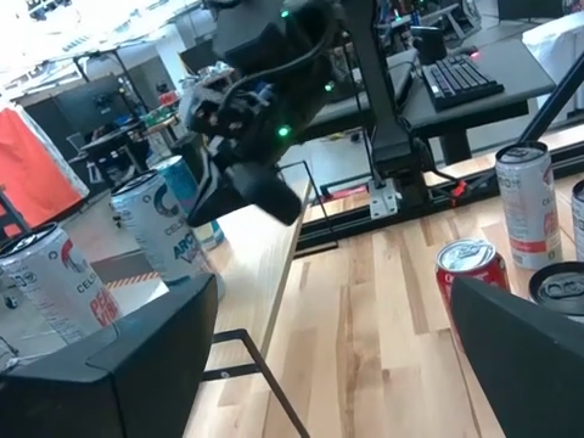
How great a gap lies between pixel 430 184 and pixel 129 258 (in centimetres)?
333.2

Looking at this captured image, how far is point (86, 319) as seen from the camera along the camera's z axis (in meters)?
0.37

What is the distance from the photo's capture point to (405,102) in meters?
1.12

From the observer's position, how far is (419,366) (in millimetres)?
441

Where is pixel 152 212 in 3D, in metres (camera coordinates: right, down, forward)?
(-0.136, -0.006, 0.386)

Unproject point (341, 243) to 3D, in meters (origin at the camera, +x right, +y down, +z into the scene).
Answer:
(0.093, 0.047, 0.743)

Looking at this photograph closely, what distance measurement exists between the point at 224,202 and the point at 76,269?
14.9 centimetres

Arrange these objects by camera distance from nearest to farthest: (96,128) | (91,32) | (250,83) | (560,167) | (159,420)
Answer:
(159,420)
(250,83)
(560,167)
(96,128)
(91,32)

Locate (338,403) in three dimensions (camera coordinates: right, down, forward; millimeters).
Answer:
(53, 208, 441)

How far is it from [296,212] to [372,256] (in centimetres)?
35.2

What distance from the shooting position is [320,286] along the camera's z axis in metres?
0.65

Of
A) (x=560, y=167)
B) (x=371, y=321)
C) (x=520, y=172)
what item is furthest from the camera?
(x=560, y=167)

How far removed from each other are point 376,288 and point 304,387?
187mm

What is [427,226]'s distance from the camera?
68.1cm

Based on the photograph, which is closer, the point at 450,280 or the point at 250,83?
the point at 250,83

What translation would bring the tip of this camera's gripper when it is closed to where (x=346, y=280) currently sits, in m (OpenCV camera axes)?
(0.076, 0.080, 0.528)

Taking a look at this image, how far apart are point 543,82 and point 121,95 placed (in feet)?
13.39

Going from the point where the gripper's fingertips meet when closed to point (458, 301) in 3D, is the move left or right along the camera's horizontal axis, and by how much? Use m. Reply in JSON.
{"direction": "right", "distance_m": 0.032}

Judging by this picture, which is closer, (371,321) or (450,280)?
(450,280)

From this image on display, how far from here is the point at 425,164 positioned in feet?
2.22

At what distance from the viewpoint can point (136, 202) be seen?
0.38m

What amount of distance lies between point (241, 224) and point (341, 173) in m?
2.64

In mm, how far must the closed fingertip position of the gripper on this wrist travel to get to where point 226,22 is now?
283

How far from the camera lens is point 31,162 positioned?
191.78 inches

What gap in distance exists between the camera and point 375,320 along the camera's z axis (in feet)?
1.75

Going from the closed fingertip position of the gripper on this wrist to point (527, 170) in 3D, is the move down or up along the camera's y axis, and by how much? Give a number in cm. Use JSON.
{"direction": "up", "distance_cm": 7.4}
